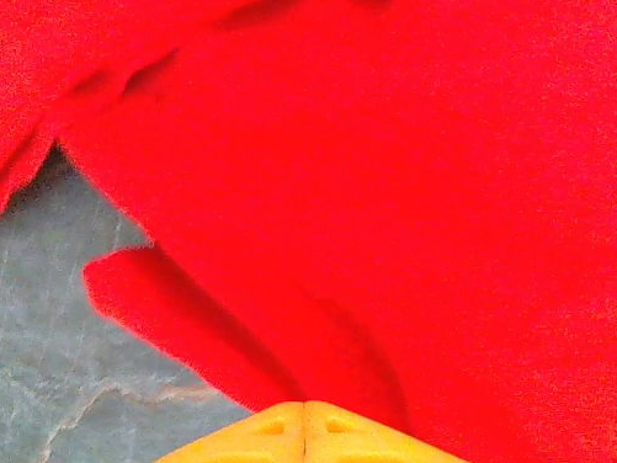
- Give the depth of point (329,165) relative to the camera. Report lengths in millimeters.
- 155 mm.
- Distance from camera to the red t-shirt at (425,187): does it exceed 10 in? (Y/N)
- N.
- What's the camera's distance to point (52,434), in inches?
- 6.7 in.
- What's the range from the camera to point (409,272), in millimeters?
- 147 mm.
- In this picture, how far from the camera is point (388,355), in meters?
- 0.146 m.
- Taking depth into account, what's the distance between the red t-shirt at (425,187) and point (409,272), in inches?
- 1.0 in.
